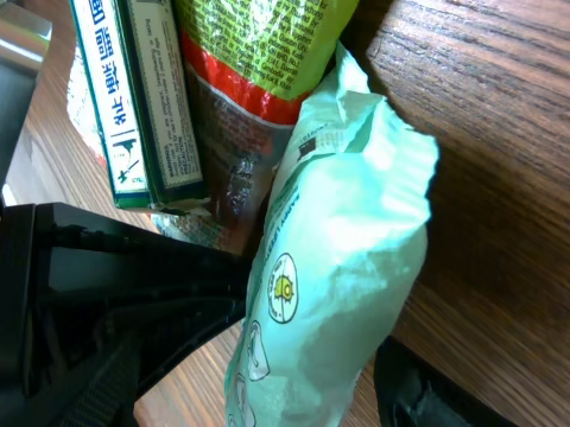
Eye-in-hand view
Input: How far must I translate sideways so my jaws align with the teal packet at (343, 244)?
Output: 1.7 centimetres right
